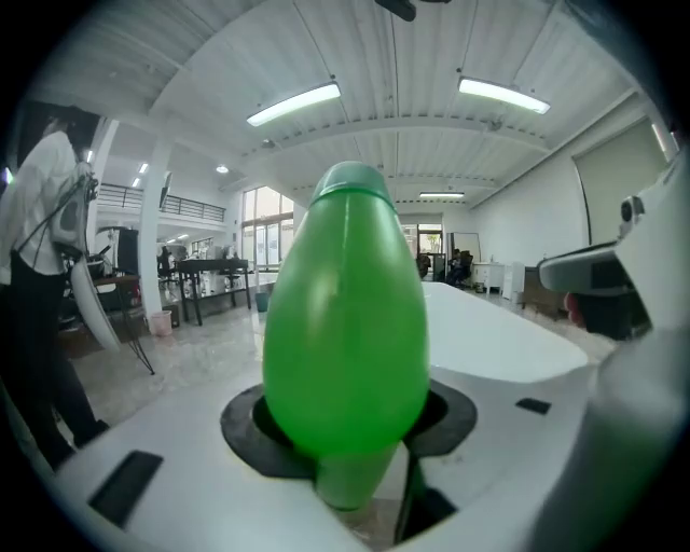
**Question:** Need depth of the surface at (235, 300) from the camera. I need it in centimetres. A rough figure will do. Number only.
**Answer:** 265

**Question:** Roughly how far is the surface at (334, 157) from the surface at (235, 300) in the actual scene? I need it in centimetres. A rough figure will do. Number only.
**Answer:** 339

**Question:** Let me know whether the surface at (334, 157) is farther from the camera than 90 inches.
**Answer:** Yes.

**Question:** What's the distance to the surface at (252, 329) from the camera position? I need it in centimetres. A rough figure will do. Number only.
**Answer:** 174

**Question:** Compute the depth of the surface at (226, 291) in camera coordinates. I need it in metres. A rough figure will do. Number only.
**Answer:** 2.18

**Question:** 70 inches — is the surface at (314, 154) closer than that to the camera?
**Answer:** No.

